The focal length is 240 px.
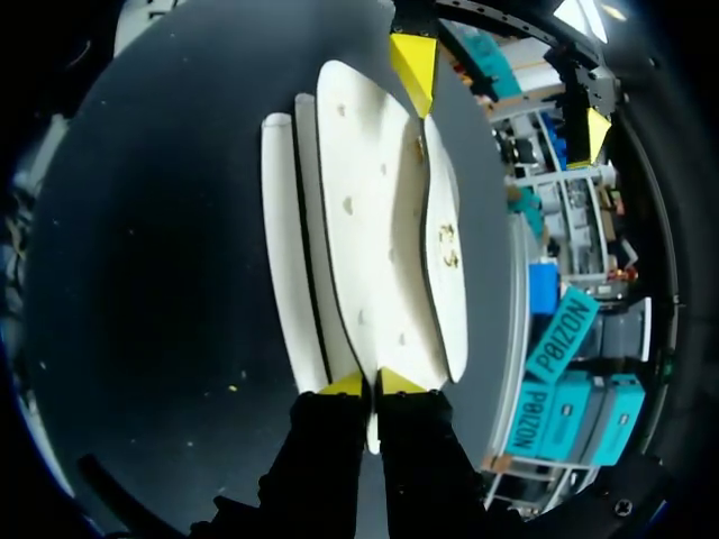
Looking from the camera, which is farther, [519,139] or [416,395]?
[519,139]

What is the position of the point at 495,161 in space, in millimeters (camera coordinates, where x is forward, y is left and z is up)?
(500, -320, 305)

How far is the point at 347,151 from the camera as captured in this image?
0.101 m

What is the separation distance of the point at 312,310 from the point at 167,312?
0.080m

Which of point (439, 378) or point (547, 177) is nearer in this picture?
point (439, 378)

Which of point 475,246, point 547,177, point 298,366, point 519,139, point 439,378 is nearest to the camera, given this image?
point 298,366

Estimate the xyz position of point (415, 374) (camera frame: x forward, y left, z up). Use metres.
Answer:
(0.135, -0.026, -0.057)

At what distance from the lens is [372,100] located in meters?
0.116

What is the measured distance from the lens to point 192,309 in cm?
9.1

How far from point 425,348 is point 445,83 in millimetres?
480

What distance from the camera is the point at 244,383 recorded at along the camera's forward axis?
0.348ft

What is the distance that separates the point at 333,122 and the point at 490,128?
68.1 centimetres

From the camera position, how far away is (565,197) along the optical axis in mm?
1860

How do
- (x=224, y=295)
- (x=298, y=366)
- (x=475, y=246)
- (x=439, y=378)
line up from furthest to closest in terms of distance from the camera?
(x=475, y=246) → (x=439, y=378) → (x=298, y=366) → (x=224, y=295)

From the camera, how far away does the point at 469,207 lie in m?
0.319

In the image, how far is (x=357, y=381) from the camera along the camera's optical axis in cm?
9.1

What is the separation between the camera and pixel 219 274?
0.102 metres

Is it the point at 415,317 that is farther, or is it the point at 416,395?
the point at 415,317

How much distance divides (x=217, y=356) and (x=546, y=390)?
1013 millimetres

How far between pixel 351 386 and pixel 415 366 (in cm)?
6.1

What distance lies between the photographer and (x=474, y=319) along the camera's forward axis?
0.314m

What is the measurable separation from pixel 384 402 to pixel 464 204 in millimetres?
303

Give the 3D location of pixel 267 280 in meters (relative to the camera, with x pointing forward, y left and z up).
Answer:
(0.121, 0.056, 0.000)
